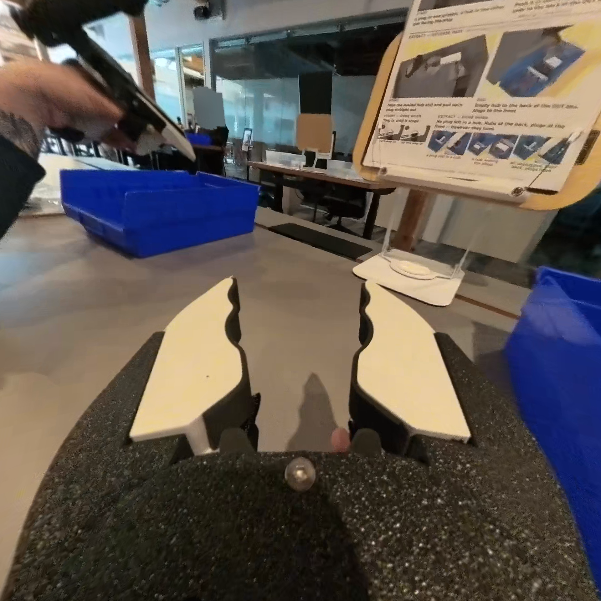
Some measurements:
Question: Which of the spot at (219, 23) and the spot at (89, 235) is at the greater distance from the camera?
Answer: The spot at (219, 23)

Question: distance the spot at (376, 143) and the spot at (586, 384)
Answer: 44 cm

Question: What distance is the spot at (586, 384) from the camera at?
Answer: 15 cm

